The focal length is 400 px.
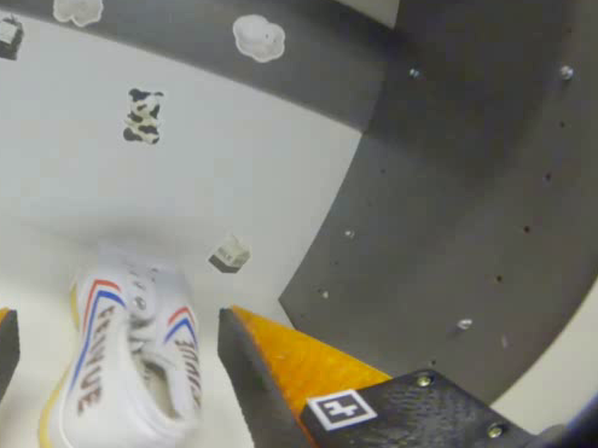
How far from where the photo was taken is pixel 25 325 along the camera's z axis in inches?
7.25

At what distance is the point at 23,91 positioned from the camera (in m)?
0.239

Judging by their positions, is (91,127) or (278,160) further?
(278,160)

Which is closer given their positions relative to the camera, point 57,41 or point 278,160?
point 57,41

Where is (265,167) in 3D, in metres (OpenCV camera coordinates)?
(-0.030, -0.057, 0.347)

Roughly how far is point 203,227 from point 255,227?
0.050 metres

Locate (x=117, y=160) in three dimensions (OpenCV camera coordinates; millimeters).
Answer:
(-152, -61, 295)

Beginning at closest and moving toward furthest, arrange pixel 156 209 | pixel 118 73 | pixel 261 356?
pixel 261 356 < pixel 118 73 < pixel 156 209

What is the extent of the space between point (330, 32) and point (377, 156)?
134 millimetres

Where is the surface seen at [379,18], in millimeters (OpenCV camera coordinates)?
(103, -215, 337)

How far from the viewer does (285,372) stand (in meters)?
0.117

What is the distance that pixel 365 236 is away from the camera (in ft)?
1.027

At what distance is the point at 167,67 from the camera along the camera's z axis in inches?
11.02

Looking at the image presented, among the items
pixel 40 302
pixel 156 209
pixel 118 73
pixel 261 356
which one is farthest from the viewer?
pixel 156 209

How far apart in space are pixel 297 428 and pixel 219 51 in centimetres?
30.7

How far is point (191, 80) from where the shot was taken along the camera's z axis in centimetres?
29.2

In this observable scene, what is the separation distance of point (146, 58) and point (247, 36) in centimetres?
9.1

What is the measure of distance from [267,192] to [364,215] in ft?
0.312

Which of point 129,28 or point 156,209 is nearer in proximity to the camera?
point 129,28

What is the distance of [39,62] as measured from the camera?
23.5 cm

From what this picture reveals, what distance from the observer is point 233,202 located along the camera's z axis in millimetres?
349

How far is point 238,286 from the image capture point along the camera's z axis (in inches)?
15.26

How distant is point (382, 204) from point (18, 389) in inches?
10.93
